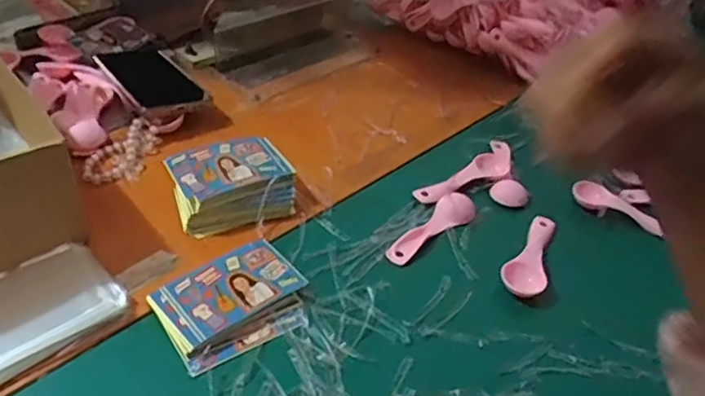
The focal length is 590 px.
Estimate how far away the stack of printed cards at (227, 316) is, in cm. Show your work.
Opposite edges: (169, 340), (301, 274)
True span across the view ≈ 11.2 cm
Span in the image = sqrt((301 - 169)^2 + (340 - 274)^2) = 148 px
Distance from the camera = focal length * true span / span in the image = 590 * 11.2 / 148 = 44.6 cm
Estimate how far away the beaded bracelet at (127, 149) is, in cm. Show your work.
Opposite edges: (89, 182), (155, 126)
True span across the view ≈ 8.4 cm
Span in the image = sqrt((155 - 89)^2 + (182 - 126)^2) = 87 px
Distance from the camera = focal length * true span / span in the image = 590 * 8.4 / 87 = 57.0 cm
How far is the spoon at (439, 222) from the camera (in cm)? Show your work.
Opposite edges: (385, 256), (471, 200)
True span across the view ≈ 9.4 cm
Span in the image = sqrt((471 - 385)^2 + (256 - 200)^2) = 103 px
Distance from the camera = focal length * true span / span in the image = 590 * 9.4 / 103 = 53.8 cm
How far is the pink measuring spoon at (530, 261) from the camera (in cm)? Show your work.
Opposite edges: (555, 223), (510, 292)
True span across the view ≈ 7.3 cm
Span in the image = sqrt((555 - 510)^2 + (292 - 223)^2) = 82 px
Distance from the camera = focal length * true span / span in the image = 590 * 7.3 / 82 = 52.5 cm
